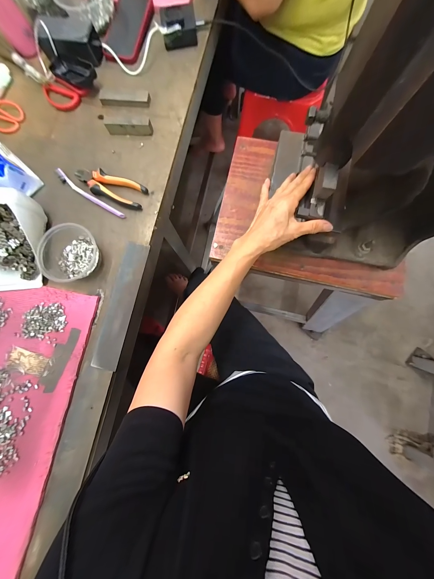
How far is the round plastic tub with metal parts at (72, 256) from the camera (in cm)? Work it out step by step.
Edge pixels: (36, 254), (100, 254)
Physical span across the line of sight ≈ 12.2 cm
Span in the image = 100 - 36 = 64 px
Focal length ≈ 210 px
Depth = focal length × physical span / span in the image = 210 × 12.2 / 64 = 40.0 cm
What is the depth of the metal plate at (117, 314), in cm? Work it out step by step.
Edge pixels: (137, 243), (102, 369)
Physical span across the line of sight ≈ 25.5 cm
Span in the image = √((137 - 102)² + (369 - 243)²) = 131 px
Depth = focal length × physical span / span in the image = 210 × 25.5 / 131 = 40.9 cm
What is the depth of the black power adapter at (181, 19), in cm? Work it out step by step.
Edge pixels: (175, 5), (183, 48)
Physical span across the line of sight ≈ 9.7 cm
Span in the image = √((183 - 175)² + (48 - 5)²) = 44 px
Depth = focal length × physical span / span in the image = 210 × 9.7 / 44 = 46.3 cm
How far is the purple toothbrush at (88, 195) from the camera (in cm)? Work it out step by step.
Edge pixels: (55, 170), (123, 218)
Physical span across the line of sight ≈ 17.3 cm
Span in the image = √((123 - 55)² + (218 - 170)²) = 83 px
Depth = focal length × physical span / span in the image = 210 × 17.3 / 83 = 43.8 cm
